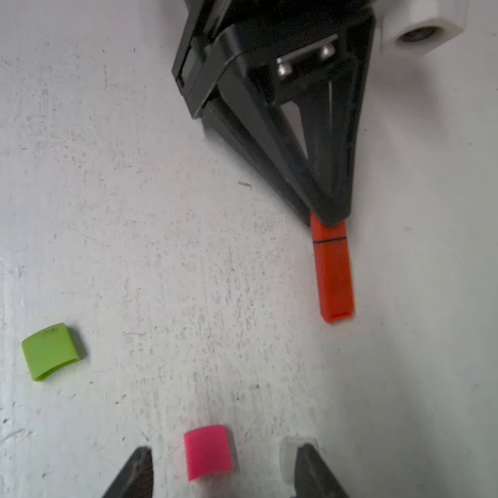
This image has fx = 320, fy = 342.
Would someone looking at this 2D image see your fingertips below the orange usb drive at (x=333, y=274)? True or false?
True
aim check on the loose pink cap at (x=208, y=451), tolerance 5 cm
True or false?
True
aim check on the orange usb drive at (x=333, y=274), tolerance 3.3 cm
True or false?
False
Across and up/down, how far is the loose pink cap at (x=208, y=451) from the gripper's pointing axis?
Left: 0.7 cm / down: 3.1 cm
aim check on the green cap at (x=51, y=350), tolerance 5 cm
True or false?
False
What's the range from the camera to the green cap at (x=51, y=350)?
About 13.4 cm
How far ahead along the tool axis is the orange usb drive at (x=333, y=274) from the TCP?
About 8.8 cm
